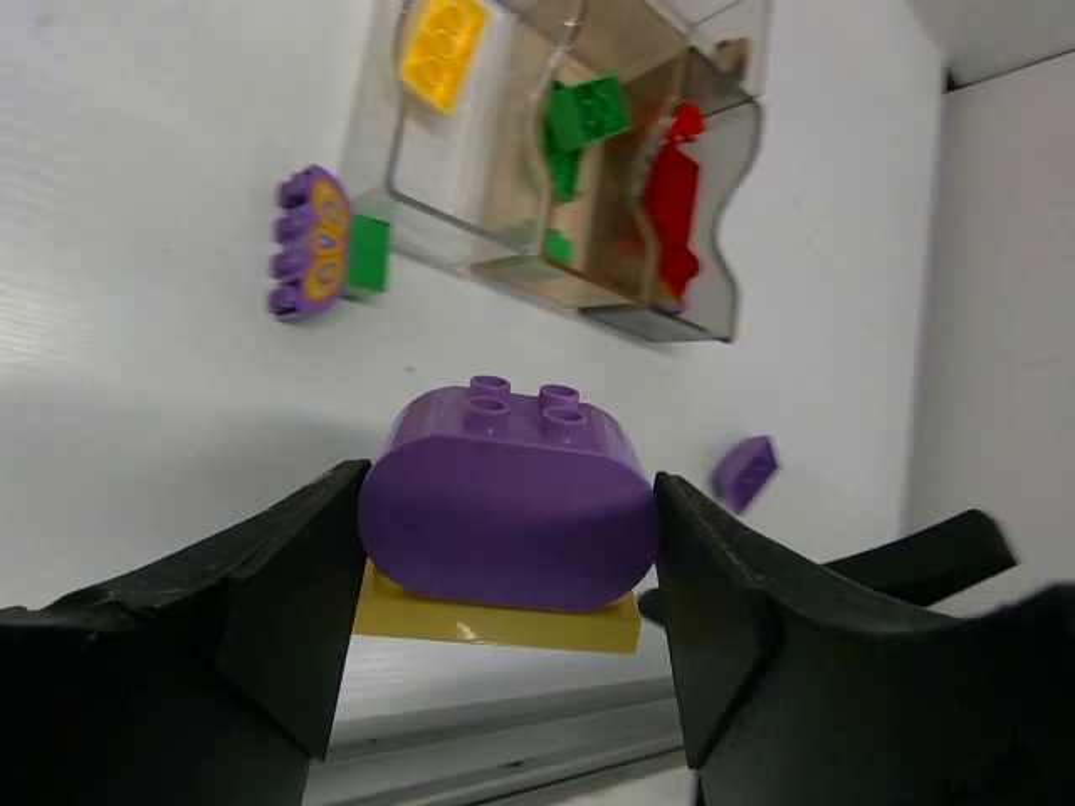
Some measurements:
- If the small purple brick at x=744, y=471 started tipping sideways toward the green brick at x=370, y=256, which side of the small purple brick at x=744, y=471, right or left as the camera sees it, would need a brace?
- Left.
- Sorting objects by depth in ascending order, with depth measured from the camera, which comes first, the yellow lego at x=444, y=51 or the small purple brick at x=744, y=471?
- The yellow lego.
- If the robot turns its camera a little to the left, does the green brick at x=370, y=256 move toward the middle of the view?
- Yes.
